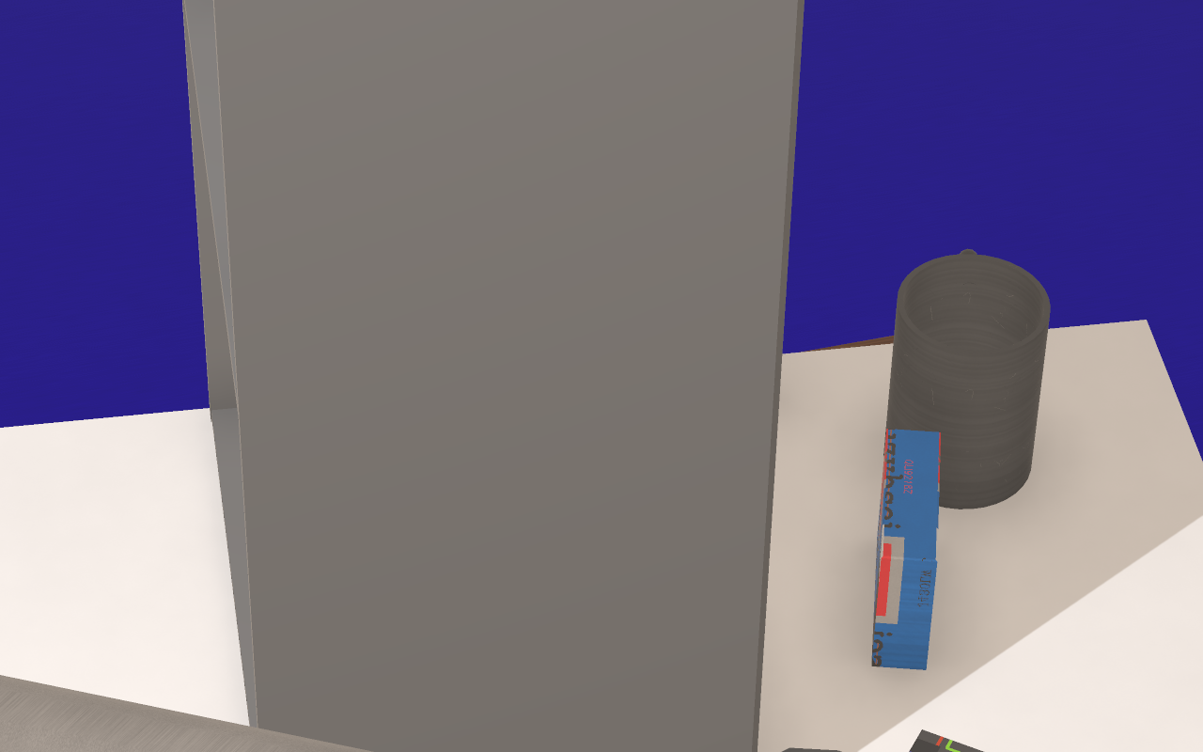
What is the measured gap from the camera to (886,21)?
371.4cm

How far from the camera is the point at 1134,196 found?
352.7 centimetres

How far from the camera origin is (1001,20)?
371.8 centimetres

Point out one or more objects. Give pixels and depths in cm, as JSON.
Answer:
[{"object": "box", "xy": [906, 549], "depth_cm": 183.0}]

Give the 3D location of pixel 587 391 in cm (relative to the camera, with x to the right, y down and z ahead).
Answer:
(-0.6, 0.6, 160.6)

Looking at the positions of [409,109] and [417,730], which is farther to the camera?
[417,730]

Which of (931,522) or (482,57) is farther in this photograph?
(931,522)

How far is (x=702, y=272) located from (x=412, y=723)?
0.27 meters

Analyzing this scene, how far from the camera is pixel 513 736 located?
173.5 centimetres

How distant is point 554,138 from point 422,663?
0.28 metres

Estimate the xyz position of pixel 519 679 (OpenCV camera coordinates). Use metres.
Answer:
(-0.035, 0.131, 1.712)

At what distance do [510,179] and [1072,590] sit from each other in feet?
1.65

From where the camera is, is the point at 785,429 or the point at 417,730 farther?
the point at 785,429

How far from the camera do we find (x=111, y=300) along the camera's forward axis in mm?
3400

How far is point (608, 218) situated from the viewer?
5.073 feet

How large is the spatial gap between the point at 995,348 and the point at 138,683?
17.96 inches

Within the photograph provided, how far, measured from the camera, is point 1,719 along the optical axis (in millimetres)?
1374

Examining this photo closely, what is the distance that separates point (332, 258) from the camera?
153.8 cm
